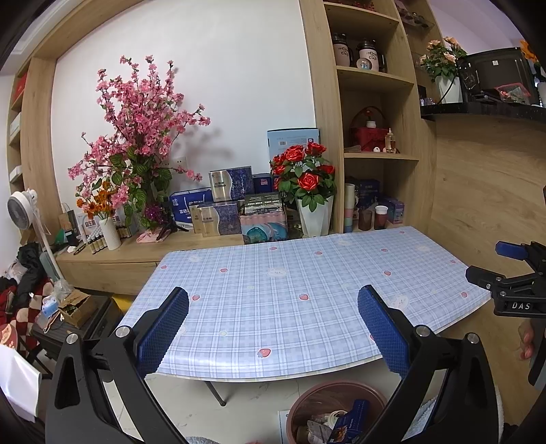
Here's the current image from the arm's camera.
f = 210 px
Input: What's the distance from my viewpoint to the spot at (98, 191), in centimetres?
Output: 95.4 cm.
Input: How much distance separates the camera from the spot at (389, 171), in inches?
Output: 42.1 in.
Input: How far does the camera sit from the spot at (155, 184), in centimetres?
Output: 113.8 cm.
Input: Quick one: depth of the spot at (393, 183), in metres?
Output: 1.054 m.
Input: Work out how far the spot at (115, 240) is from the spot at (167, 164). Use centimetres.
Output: 57.6 cm.
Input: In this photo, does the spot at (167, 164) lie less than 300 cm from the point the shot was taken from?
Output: Yes.
